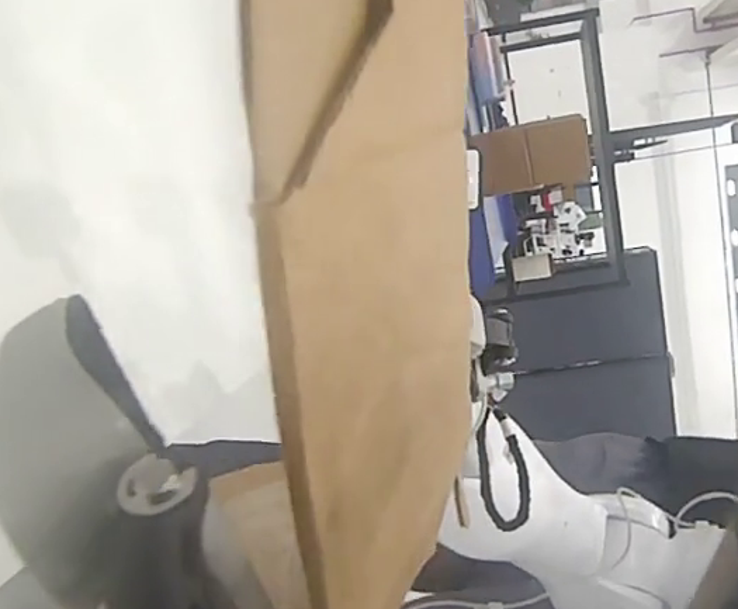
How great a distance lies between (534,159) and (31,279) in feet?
2.277

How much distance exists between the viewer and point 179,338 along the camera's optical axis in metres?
0.500

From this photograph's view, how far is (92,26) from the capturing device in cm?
46.2

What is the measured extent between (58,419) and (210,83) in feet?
1.829

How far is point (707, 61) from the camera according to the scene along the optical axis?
676.4 cm

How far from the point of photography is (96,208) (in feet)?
1.437

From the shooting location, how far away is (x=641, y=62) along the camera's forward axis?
694.8 centimetres

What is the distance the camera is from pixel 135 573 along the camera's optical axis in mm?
79

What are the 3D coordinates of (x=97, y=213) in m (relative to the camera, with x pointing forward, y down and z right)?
(0.438, -0.055, -0.162)

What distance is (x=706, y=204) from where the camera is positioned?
6.023 meters

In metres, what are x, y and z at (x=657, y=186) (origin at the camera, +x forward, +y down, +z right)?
(6.160, -1.145, 2.749)

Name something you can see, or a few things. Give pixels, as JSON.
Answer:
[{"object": "carton", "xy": [342, 151]}]

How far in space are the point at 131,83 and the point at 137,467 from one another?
1.504 ft

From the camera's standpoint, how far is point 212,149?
59.6 cm
